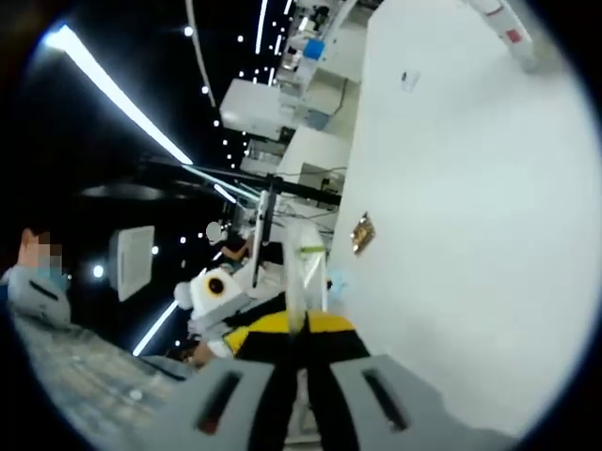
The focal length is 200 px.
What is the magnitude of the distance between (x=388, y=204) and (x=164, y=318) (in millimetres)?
4920

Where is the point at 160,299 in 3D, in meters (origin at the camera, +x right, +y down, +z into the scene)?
(-3.192, 1.715, 3.354)

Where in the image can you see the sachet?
[303, 273]

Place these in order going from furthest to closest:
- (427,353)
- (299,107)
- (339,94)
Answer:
(299,107)
(339,94)
(427,353)

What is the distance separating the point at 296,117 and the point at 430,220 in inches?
170.73

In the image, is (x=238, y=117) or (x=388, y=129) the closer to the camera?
(x=388, y=129)

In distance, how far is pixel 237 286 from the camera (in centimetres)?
23.4

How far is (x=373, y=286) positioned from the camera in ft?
0.898

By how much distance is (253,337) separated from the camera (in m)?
0.075

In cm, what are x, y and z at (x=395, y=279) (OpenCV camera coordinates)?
(12.4, 7.5, 23.3)

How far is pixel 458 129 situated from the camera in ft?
0.522

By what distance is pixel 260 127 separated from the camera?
4249 millimetres

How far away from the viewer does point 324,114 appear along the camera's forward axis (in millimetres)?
3461

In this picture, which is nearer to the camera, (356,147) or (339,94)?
(356,147)

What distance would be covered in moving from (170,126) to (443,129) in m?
3.726

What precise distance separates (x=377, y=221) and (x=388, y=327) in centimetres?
16.9

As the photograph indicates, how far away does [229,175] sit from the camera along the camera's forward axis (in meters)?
0.649

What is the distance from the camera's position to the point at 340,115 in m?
2.950
